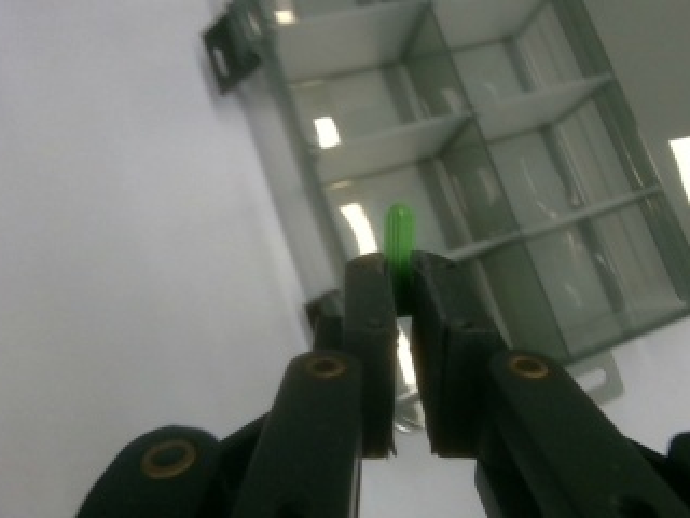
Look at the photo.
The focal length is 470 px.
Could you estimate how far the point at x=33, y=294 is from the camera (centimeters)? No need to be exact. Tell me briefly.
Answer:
The camera is 18 centimetres from the point at x=33, y=294.
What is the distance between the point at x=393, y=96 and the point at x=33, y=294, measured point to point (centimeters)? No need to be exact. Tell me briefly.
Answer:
roughly 17 centimetres
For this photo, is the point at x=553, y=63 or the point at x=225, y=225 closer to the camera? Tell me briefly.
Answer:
The point at x=225, y=225, it seems.
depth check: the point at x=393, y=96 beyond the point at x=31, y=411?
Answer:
Yep
